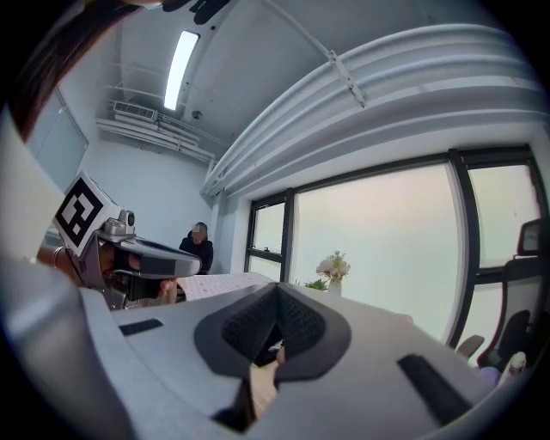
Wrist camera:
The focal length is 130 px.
Question: The point at (168, 150) or the point at (357, 246), farther from camera? Format: JSON
Answer: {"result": "point at (168, 150)"}

Question: Of the point at (372, 267) and the point at (306, 284), which has the smaller depth? Format: JSON
Answer: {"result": "point at (306, 284)"}

Question: Can you tell how far the point at (283, 250) is from the camera in feet? Format: JSON
Answer: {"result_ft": 5.1}

